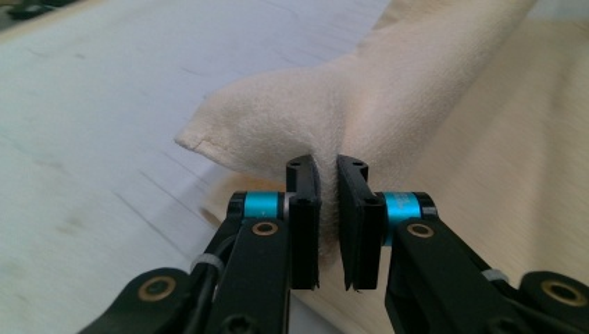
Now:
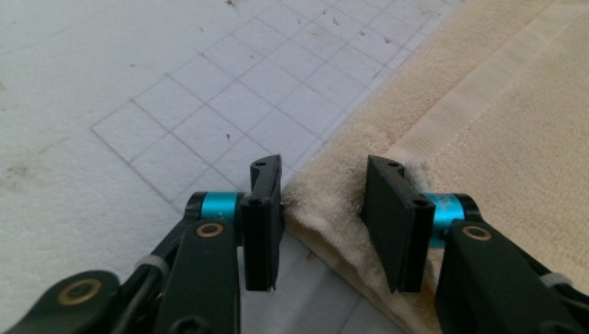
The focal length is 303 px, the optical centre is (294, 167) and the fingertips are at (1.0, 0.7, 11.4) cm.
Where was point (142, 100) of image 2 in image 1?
[148, 172]
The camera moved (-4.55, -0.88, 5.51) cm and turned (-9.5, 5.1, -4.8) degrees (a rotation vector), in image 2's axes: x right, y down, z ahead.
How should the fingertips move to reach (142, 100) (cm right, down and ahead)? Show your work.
Match in image 1: (148, 172)
Lens distortion: small
Corrected for the turn = (148, 172) rotated by (9.5, -5.1, 4.8) degrees = (113, 106)
Parallax in x = 113 - 142 = -29 px
Pixels from centre = 113 - 294 = -181 px
Depth = (focal length · move right - pixels from centre · move ahead) / parallax = (303 · (-4.55) - (-181) · 5.51) / (-29) = (-1378.65 - (-997.31)) / (-29) = -381.34 / (-29) = 13.1 cm
Right of the camera = (x - centre x) · depth / focal length = (142 - 294) · 13.1 / 303 = -6.6 cm
Down from the camera = (y - centre y) · depth / focal length = (100 - 167) · 13.1 / 303 = -2.9 cm
From the fingertips = (right, down, depth) - fingertips = (-6.6, -2.9, 13.1) - (1.0, 0.7, 11.4) = (-7.6, -3.6, 1.7) cm
Between the fingers? no
